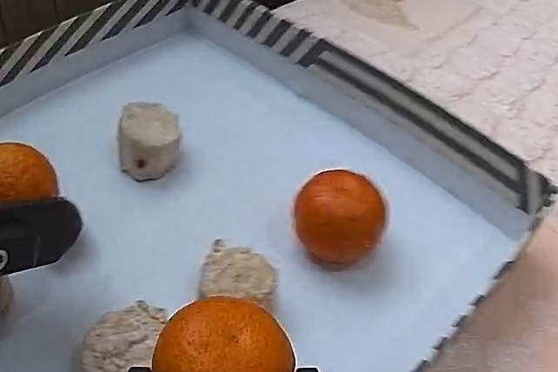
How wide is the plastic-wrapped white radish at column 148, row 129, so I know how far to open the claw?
2.5cm.

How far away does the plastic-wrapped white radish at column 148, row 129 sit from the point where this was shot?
21.2cm.

